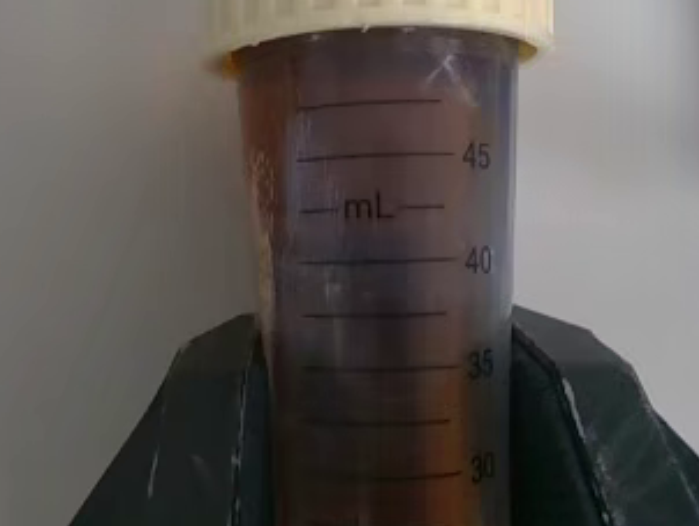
Query: How far is it from pixel (695, 218) over to the dark tube located at (385, 327)? Answer in cm. Roughly is fine.
Result: Roughly 7 centimetres
Query: Give me the range from the camera to the dark tube located at (385, 327). Answer in cm. Roughly is fine.
Result: Roughly 8 centimetres
Query: Quick one: depth of pixel (322, 181)? Answer in cm. Roughly is fine.
Result: Roughly 8 centimetres
Query: Pixel (695, 218) — depth? Answer in cm. Roughly is fine.
Result: Roughly 13 centimetres
Query: Measure the straight-line distance from pixel (315, 374) to pixel (484, 61). Answer in cm. Roughly is fine.
Result: Roughly 3 centimetres
Query: How far away does pixel (373, 174) sit from the point where this was shot? Answer in cm. Roughly is fine.
Result: Roughly 8 centimetres
